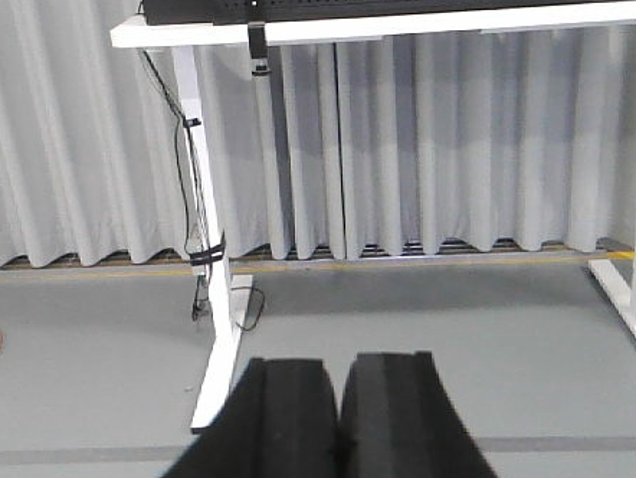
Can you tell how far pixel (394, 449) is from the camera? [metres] That's 0.096 metres.
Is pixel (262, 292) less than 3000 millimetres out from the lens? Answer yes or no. Yes
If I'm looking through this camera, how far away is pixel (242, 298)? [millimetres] Somewhere near 1996 millimetres.
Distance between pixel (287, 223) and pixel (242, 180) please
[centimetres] Looks like 18.5 centimetres.
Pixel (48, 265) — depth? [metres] Roughly 2.249 metres.
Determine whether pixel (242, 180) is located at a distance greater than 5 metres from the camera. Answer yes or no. No
